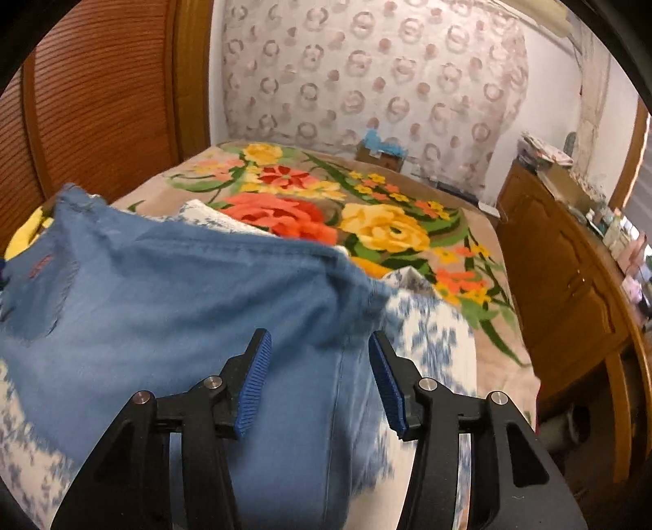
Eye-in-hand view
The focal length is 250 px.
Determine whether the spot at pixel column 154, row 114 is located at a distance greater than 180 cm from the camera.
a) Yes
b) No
b) No
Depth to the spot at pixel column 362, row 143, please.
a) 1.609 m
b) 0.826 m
a) 1.609 m
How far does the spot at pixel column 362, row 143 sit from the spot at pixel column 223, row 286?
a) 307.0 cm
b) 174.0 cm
b) 174.0 cm
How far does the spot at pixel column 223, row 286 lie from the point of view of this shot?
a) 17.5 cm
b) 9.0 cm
a) 17.5 cm
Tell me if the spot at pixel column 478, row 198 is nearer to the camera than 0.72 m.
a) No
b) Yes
a) No
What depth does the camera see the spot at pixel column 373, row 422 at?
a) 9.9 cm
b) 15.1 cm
b) 15.1 cm
